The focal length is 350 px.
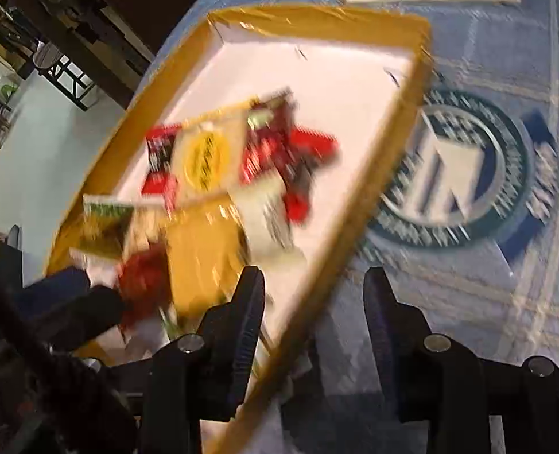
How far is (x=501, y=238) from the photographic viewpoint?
0.546 feet

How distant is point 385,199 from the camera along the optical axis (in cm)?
20.5

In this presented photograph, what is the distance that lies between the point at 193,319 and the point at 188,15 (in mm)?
492

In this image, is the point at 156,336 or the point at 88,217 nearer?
the point at 156,336

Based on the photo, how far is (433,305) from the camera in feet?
0.564

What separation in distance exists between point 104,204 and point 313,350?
0.205m

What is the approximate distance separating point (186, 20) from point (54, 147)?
7.629ft

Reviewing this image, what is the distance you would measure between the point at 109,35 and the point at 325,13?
117.5 cm

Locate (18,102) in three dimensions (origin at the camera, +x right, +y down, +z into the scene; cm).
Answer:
(-342.1, -144.3, 343.7)

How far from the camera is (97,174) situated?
287 mm

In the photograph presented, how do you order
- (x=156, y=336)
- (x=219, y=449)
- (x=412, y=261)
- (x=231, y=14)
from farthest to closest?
(x=231, y=14) > (x=156, y=336) > (x=412, y=261) > (x=219, y=449)

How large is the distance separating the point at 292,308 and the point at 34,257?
2.258 m

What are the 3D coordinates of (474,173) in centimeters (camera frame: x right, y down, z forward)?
(11.5, -3.0, 18.5)

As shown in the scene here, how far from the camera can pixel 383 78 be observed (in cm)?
23.3

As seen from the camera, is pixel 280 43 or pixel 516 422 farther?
pixel 280 43

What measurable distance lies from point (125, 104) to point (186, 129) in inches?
49.43

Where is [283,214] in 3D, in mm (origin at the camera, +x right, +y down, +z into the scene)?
(3, -7, 210)

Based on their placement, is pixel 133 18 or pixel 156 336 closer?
pixel 156 336

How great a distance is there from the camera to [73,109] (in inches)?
90.36

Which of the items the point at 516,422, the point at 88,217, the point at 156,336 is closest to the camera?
the point at 516,422

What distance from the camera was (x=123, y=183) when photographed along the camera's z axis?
1.018 feet

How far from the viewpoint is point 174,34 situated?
0.472 metres

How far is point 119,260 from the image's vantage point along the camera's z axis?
0.893 ft
